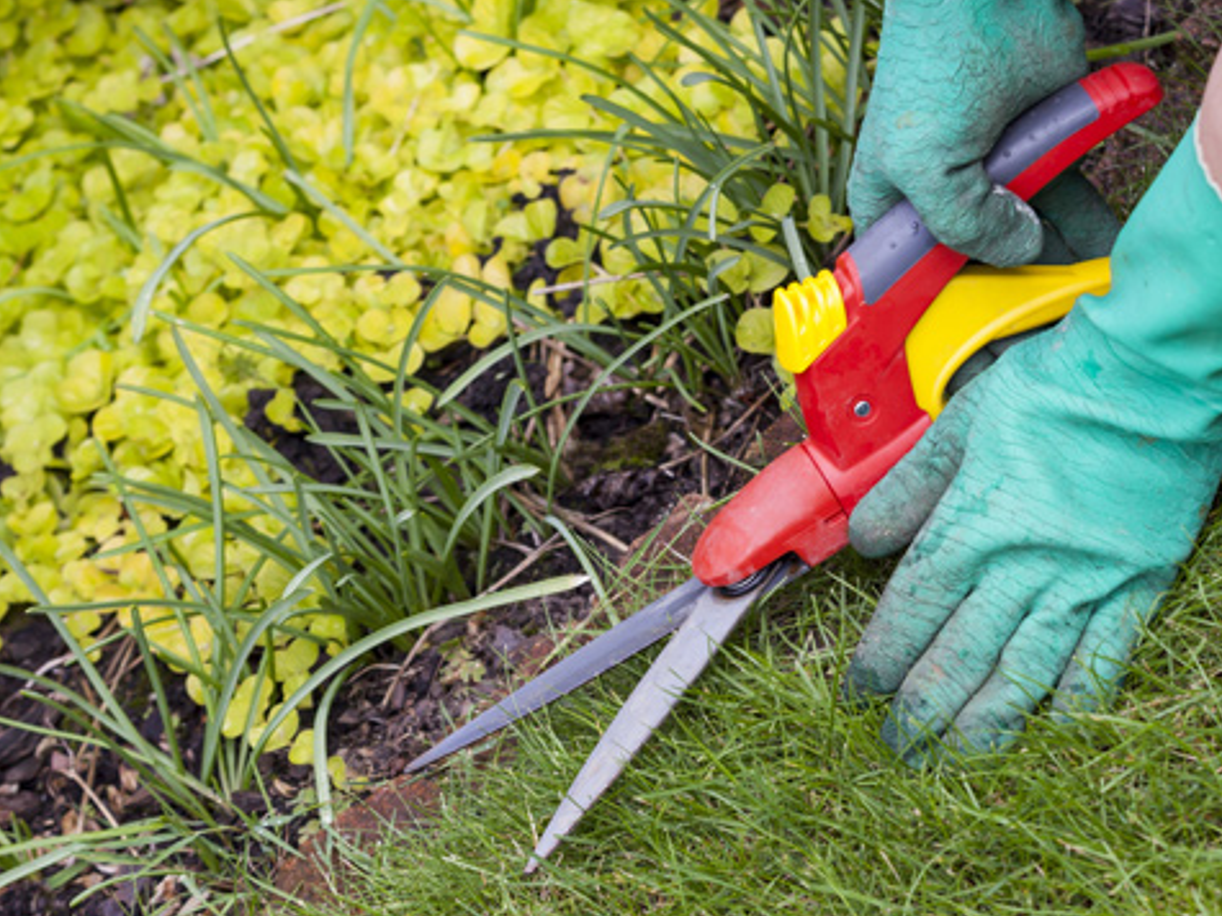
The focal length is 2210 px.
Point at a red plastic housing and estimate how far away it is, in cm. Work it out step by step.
Position in the image: (875, 382)
Edge pixels: (716, 582), (1122, 63)
Apparent size = √((1122 − 716)² + (582 − 63)²) = 659 px
Physical size ≈ 20.3 cm
Depth = focal length × physical size ÷ apparent size = 2210 × 20.3 ÷ 659 = 68.1 cm
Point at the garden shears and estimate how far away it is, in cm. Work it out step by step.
Position in the image: (850, 425)
Edge pixels: (526, 865), (1135, 63)
Apparent size = √((1135 − 526)² + (865 − 63)²) = 1007 px
Physical size ≈ 31.0 cm
Depth = focal length × physical size ÷ apparent size = 2210 × 31.0 ÷ 1007 = 68.0 cm
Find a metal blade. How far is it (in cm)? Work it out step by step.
Position in the image: (657, 698)
Edge pixels: (526, 873), (788, 557)
Apparent size = √((788 − 526)² + (873 − 557)²) = 410 px
Physical size ≈ 12.8 cm
Depth = focal length × physical size ÷ apparent size = 2210 × 12.8 ÷ 410 = 69.0 cm
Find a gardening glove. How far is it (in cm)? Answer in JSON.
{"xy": [1079, 472], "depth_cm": 66.4}
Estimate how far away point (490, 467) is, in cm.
78.7
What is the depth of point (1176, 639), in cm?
67.2
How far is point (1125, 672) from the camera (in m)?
0.670
